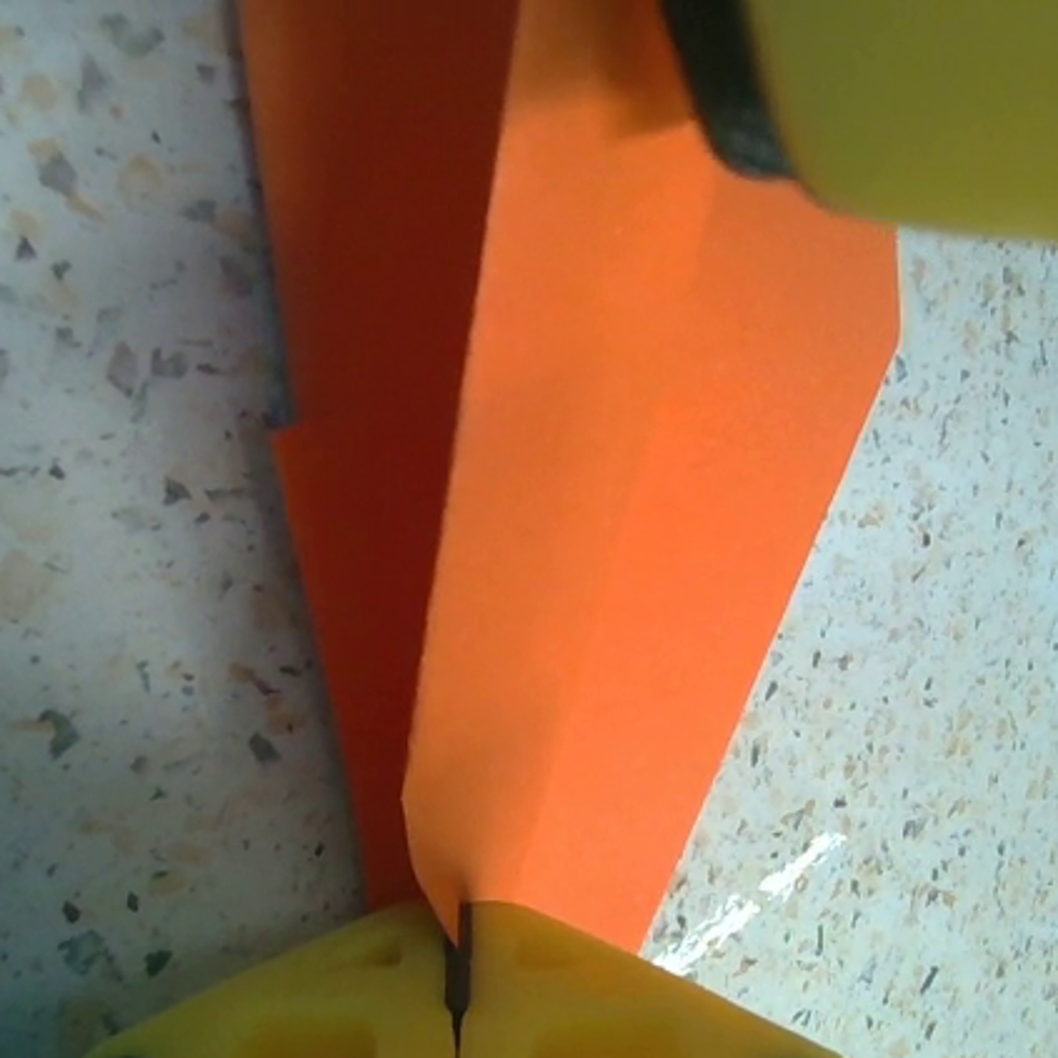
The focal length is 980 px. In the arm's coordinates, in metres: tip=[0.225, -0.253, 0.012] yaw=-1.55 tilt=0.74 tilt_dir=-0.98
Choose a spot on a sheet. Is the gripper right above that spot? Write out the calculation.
Sheet: pixel (611, 526)
Spot straight below the gripper: (434, 940)
Gap right in the picture ≈ 0.019 m
Gap up in the picture ≈ 0.042 m
Picture right, in the arm's axes = (cos(yaw), sin(yaw)) = (cos(-1.55), sin(-1.55)) = (0.021, -1.000)
Picture up, in the arm's axes = (-sin(yaw), cos(yaw)) = (1.000, 0.021)
Move = gap right × picture right + gap up × picture up = 0.019 × (0.021, -1.000) + 0.042 × (1.000, 0.021) = (0.042, -0.018) m
Target = tip + move = (0.225, -0.253) + (0.042, -0.018) = (0.267, -0.271) m
Distance to move = √(0.042² + (-0.018)²) = 0.046 m
Lined up (within 0.02 m)? 0.046 ≥ 0.02, so no
